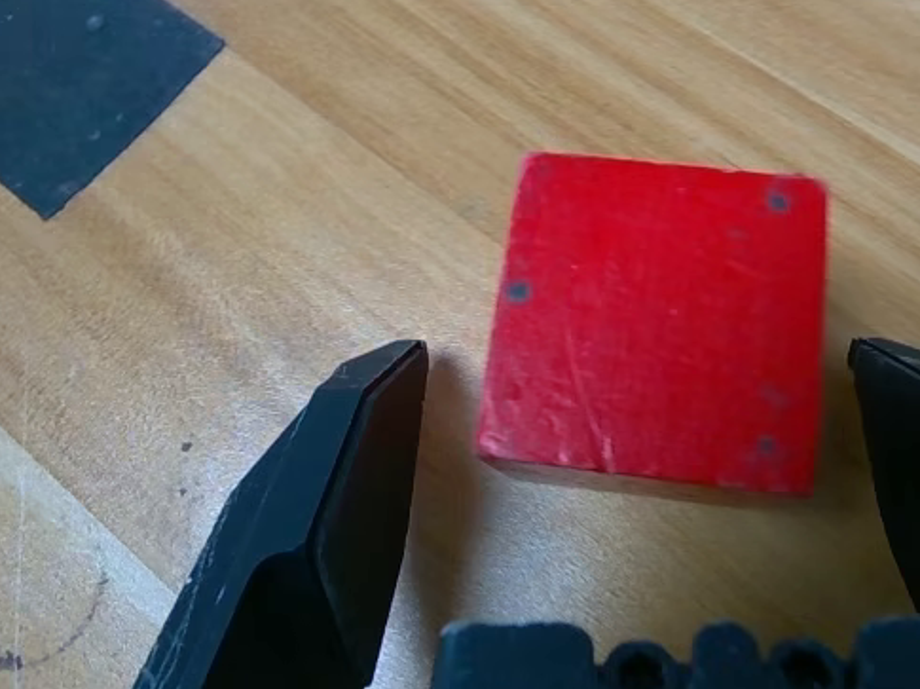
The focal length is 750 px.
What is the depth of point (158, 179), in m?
0.155
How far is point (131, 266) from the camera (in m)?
0.150
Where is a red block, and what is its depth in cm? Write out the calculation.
Location: (657, 319)
Endpoints: (496, 300), (824, 339)
Size in the image = sqrt((824 - 496)^2 + (339 - 300)^2) = 330 px
True size: about 4.5 cm
Distance from the camera = focal length * true size / size in the image = 750 * 4.5 / 330 = 10.2 cm
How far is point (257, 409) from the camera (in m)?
0.140
